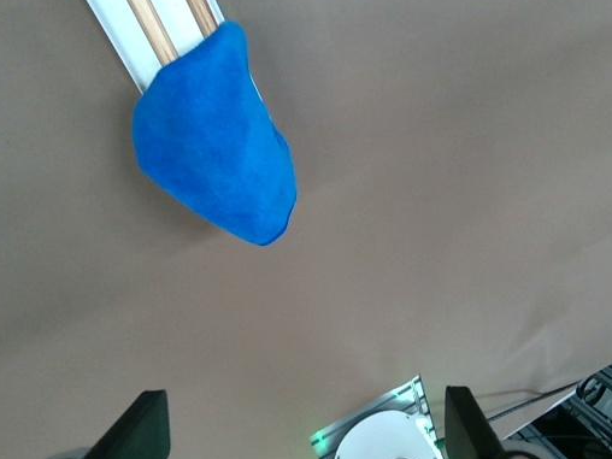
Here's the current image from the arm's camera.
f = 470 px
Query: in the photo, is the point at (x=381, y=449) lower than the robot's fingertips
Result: yes
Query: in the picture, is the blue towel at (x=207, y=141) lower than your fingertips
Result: no
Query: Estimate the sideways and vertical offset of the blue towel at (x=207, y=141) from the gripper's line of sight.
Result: 9.2 cm to the left / 10.5 cm up
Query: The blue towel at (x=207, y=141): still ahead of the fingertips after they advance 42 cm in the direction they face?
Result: no
